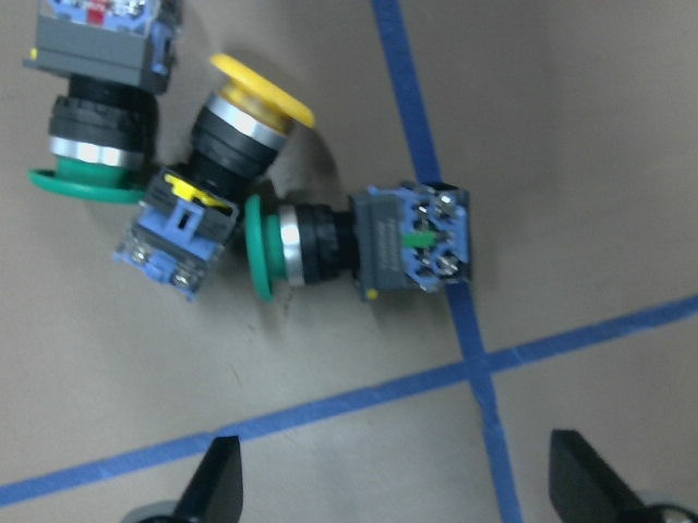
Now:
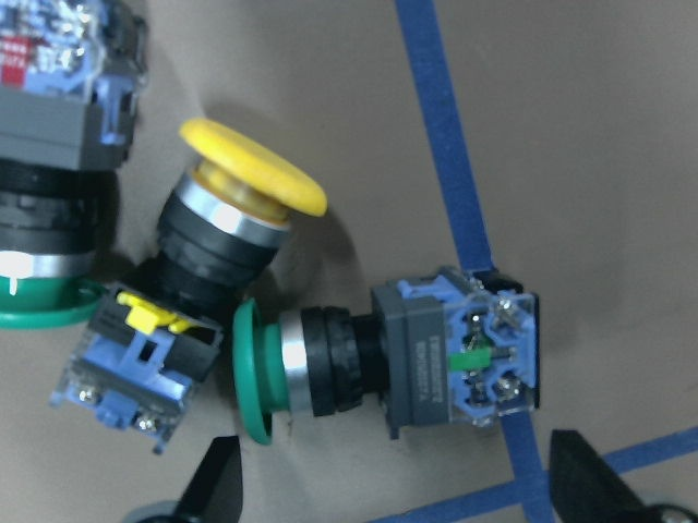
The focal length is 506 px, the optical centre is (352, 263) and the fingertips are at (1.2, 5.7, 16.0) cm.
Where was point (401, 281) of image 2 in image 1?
[370, 186]
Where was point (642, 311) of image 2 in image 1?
[558, 222]
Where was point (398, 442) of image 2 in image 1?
[370, 323]
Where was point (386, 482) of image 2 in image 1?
[361, 357]
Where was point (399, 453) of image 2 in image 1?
[371, 334]
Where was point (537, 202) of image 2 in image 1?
[474, 132]
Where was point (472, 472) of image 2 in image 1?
[429, 351]
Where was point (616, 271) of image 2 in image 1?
[536, 189]
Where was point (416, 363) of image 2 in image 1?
[378, 239]
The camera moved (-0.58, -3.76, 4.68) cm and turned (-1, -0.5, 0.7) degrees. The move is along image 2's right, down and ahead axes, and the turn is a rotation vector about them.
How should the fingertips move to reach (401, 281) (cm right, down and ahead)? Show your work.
In image 1: (370, 186)
Lens distortion: small
Corrected for the turn = (370, 186) rotated by (1, 0.5, -0.7) degrees = (373, 177)
Disparity in y = 177 - 281 = -104 px
Pixels from centre = 177 - 263 = -86 px
Depth = (focal length * move down - pixels from centre * move ahead) / disparity = (506 * (-3.76) - (-86) * 4.68) / (-104) = (-1902.56 - (-402.48)) / (-104) = -1500.08 / (-104) = 14.4 cm
Right of the camera = (x - centre x) * depth / focal length = (401 - 352) * 14.4 / 506 = 1.4 cm
Down from the camera = (y - centre y) * depth / focal length = (281 - 263) * 14.4 / 506 = 0.5 cm
From the fingertips = (right, down, depth) - fingertips = (1.4, 0.5, 14.4) - (1.2, 5.7, 16.0) = (0.2, -5.2, -1.6) cm
Is that point where the fingertips would close? no
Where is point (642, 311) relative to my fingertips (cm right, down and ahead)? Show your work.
In image 1: (558, 222)
Lens distortion: small
Corrected for the turn = (558, 222) rotated by (1, 0.5, -0.7) degrees = (563, 210)
Disparity in y = 210 - 311 = -101 px
Pixels from centre = 210 - 263 = -53 px
Depth = (focal length * move down - pixels from centre * move ahead) / disparity = (506 * (-3.76) - (-53) * 4.68) / (-101) = (-1902.56 - (-248.04)) / (-101) = -1654.52 / (-101) = 16.4 cm
Right of the camera = (x - centre x) * depth / focal length = (642 - 352) * 16.4 / 506 = 9.4 cm
Down from the camera = (y - centre y) * depth / focal length = (311 - 263) * 16.4 / 506 = 1.6 cm
From the fingertips = (right, down, depth) - fingertips = (9.4, 1.6, 16.4) - (1.2, 5.7, 16.0) = (8.2, -4.1, 0.4) cm
Is that point where the fingertips would close? no
